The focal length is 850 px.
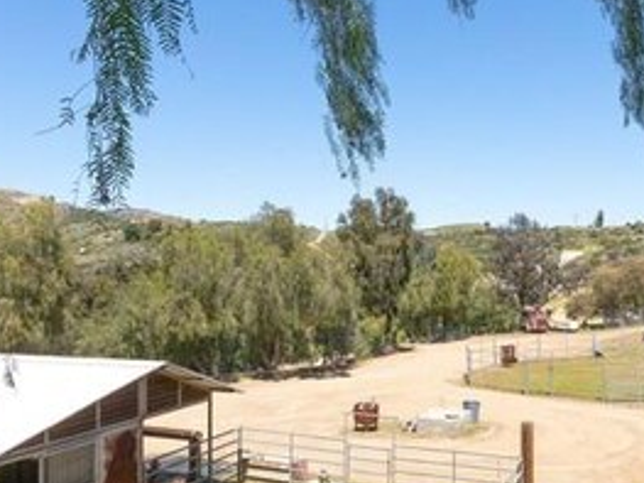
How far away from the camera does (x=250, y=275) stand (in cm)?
3341

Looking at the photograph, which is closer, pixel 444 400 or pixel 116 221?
pixel 116 221

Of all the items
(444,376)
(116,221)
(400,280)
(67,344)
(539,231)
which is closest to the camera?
(116,221)

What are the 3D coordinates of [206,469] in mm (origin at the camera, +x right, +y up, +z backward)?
(-2327, -4711, -17564)

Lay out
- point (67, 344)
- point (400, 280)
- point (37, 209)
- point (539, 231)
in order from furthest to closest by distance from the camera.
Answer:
point (539, 231) → point (400, 280) → point (67, 344) → point (37, 209)

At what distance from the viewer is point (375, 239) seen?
4487cm

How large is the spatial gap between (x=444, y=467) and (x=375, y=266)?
26.8 meters

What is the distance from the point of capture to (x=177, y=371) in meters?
15.3

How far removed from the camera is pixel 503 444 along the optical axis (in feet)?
68.8

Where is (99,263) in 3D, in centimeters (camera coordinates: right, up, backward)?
(-771, -82, -3055)

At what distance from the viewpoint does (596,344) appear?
41000mm

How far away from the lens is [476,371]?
34.9 metres

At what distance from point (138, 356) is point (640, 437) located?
58.5ft

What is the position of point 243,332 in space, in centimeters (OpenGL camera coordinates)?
(-301, -363, -3385)

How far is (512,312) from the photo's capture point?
51863 mm

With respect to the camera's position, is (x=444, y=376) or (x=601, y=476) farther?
(x=444, y=376)

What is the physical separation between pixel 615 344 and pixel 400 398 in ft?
64.5

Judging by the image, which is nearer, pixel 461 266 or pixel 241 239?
pixel 241 239

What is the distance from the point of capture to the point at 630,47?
3938mm

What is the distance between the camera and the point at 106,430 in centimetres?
1398

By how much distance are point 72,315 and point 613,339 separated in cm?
3053

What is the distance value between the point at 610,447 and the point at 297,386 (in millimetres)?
14620

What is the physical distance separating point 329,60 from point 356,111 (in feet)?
0.66
